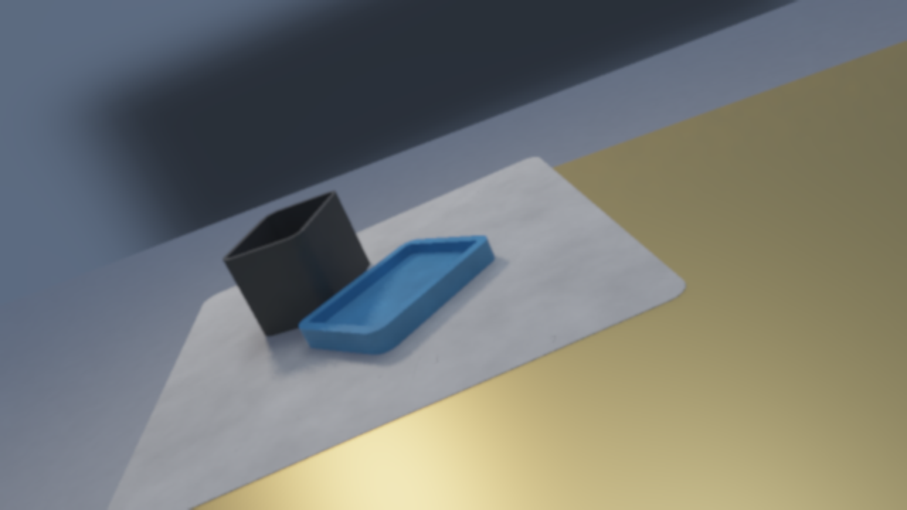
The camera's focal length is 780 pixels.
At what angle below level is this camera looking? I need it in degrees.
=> 20°
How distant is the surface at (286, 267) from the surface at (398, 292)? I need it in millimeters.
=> 93 mm
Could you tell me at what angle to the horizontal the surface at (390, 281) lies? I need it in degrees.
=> 1°
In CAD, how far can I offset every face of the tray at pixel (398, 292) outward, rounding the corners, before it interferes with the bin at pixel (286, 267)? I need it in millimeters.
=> 9 mm
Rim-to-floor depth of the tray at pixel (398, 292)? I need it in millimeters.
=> 9 mm
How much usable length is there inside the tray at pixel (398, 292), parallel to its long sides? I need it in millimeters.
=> 119 mm
